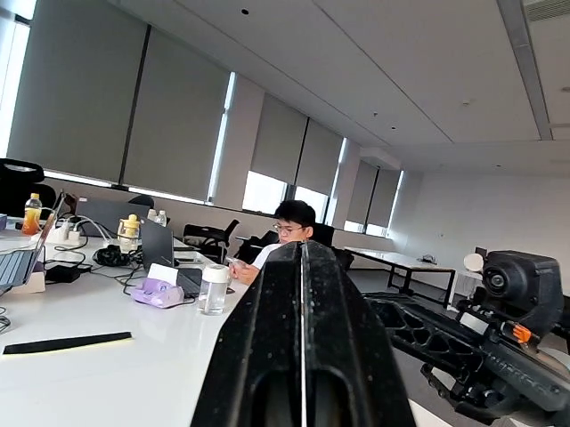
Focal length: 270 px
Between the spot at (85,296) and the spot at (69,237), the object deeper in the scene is the spot at (69,237).
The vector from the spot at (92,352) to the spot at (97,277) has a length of 19.0 inches.
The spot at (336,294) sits 2.5 inches from the camera.
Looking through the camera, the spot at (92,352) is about 22.1 inches away.
